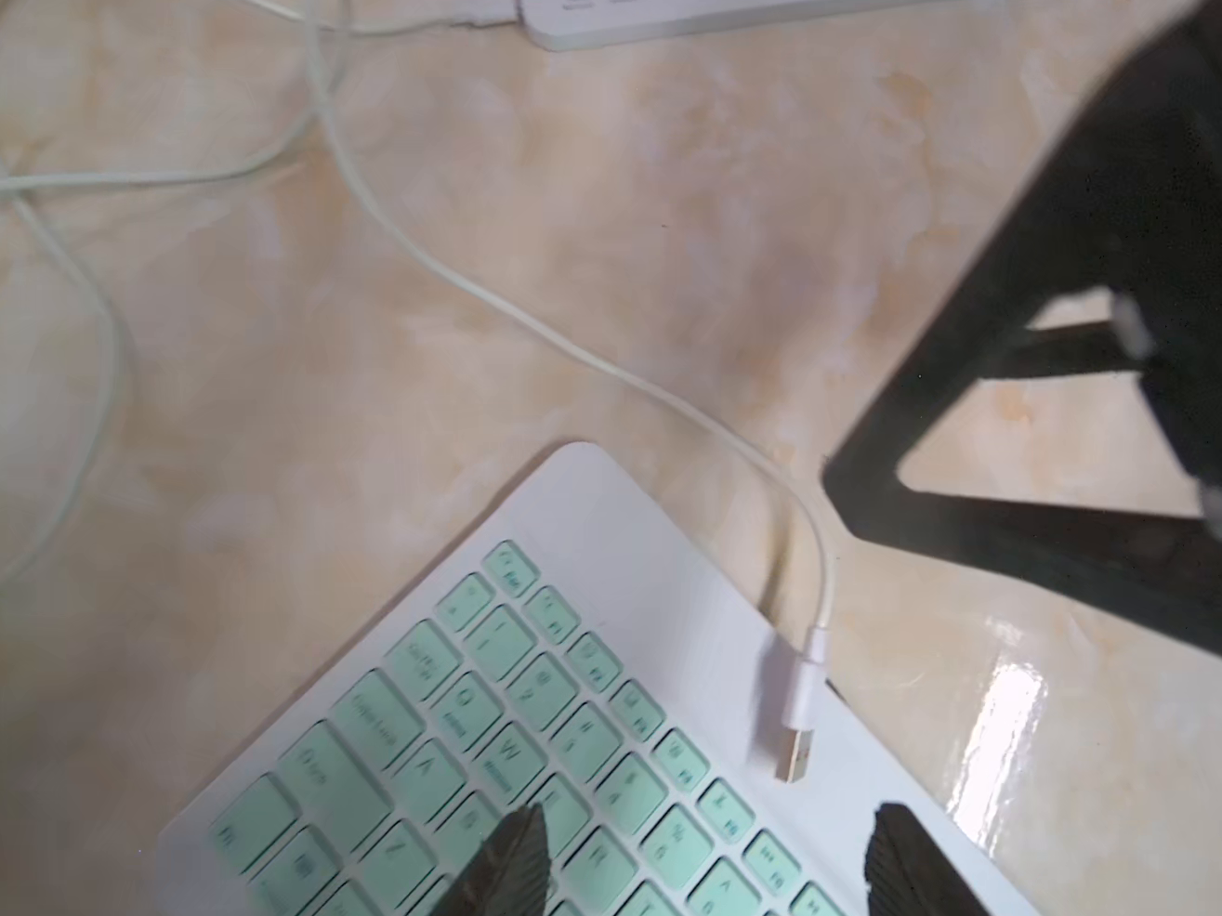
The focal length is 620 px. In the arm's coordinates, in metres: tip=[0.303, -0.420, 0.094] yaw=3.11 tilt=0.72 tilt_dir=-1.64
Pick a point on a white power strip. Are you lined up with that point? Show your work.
White power strip: pixel (589, 2)
Going straight down, the gripper lands at: (690, 771)
Gap right in the picture ~ -0.033 m
Gap up in the picture ~ 0.234 m
Picture right, in the arm's axes = (cos(yaw), sin(yaw)) = (cos(3.11), sin(3.11)) = (-1.000, 0.032)
Picture up, in the arm's axes = (-sin(yaw), cos(yaw)) = (-0.032, -1.000)
Move = gap right * picture right + gap up * picture up = -0.033 * (-1.000, 0.032) + 0.234 * (-0.032, -1.000) = (0.026, -0.235) m
Goal = tip + move = (0.303, -0.420) + (0.026, -0.235) = (0.329, -0.655) m
Length of the move = sqrt(0.026**2 + (-0.235)**2) = 0.236 m
Lined up (within 0.02 m)? 0.236 >= 0.02, so no
